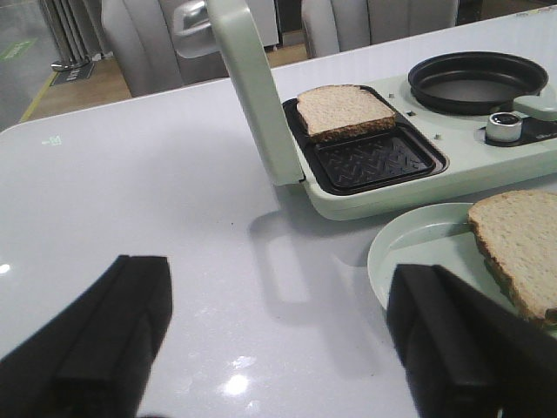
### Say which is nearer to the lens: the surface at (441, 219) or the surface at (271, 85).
surface at (271, 85)

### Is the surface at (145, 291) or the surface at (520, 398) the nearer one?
surface at (520, 398)

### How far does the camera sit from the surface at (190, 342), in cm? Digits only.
38.0

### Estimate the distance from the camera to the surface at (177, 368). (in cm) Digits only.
36.1

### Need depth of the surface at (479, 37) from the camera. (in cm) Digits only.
89.4

